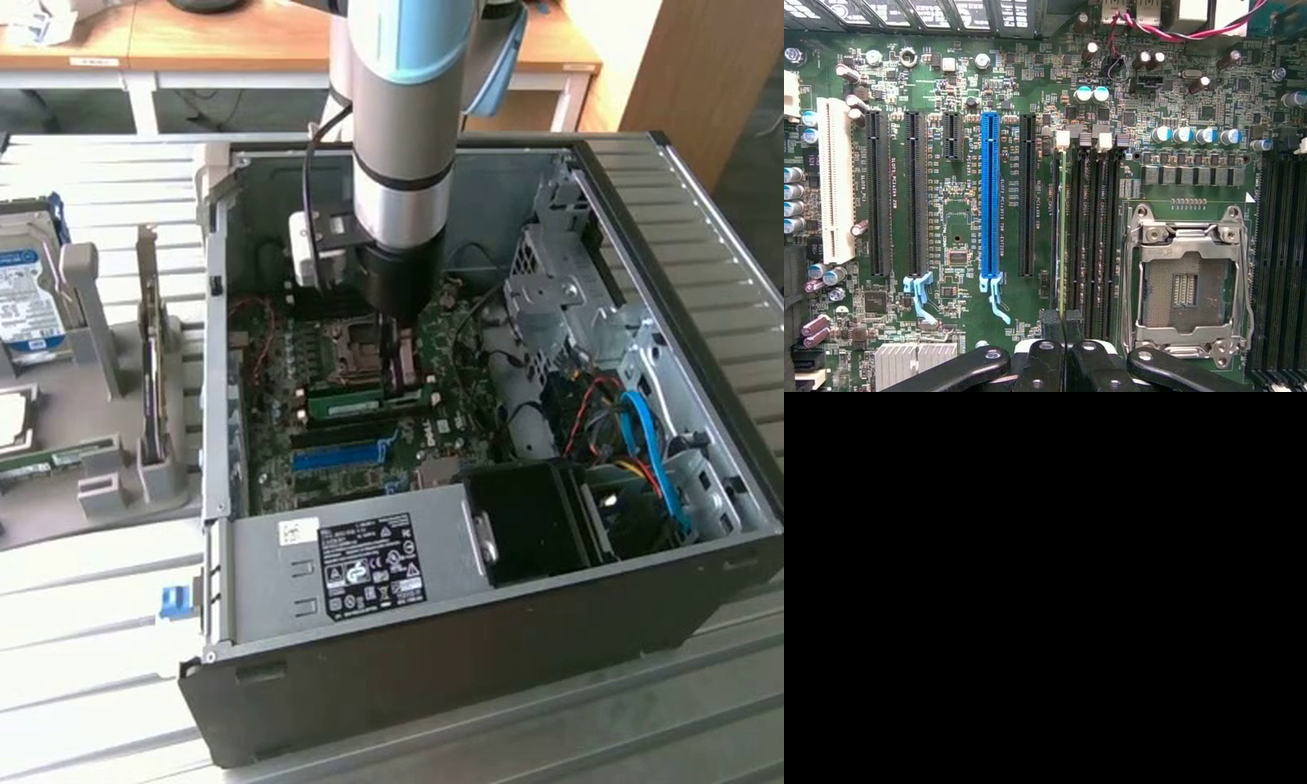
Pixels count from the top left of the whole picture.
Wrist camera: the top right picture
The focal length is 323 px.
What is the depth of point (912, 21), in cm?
16.1
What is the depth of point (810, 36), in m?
0.172
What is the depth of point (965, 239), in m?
0.186
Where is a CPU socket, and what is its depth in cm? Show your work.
Position in the image: (1190, 286)
Edge pixels: (1138, 285), (1248, 287)
Span in the image = sqrt((1248 - 1138)^2 + (287 - 285)^2) = 110 px
True span: about 6.9 cm
Distance from the camera = focal length * true span / span in the image = 323 * 6.9 / 110 = 20.3 cm
